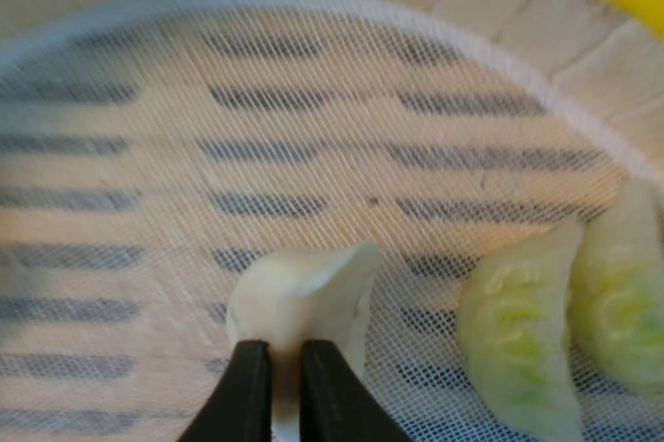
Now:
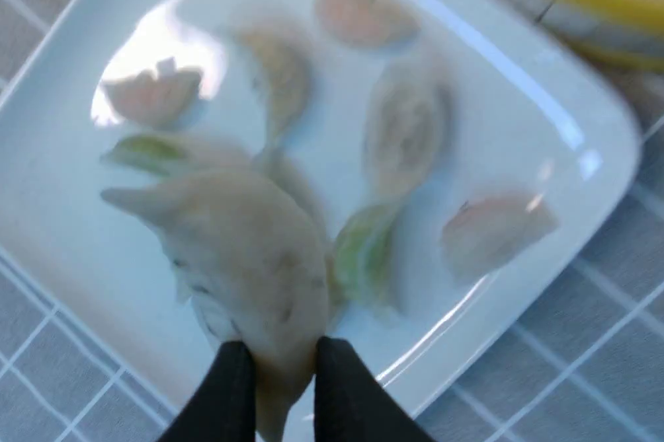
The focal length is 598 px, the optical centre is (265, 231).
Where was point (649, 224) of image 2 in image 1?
out of view
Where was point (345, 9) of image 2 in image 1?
out of view
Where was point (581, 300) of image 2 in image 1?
out of view
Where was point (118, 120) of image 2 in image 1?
out of view
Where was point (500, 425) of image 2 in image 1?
out of view
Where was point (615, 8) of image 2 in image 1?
out of view
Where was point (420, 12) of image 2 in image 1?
out of view
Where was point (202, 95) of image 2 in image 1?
out of view
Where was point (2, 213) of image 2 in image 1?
out of view
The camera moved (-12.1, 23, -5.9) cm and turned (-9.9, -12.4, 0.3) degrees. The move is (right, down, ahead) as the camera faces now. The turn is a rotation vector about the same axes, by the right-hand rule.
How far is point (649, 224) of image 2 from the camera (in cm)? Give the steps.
In image 1: out of view, so can't triangulate
Depth by eye ~ 23.9 cm
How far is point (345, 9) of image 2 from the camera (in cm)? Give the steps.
In image 1: out of view, so can't triangulate
Depth by eye ~ 24.6 cm
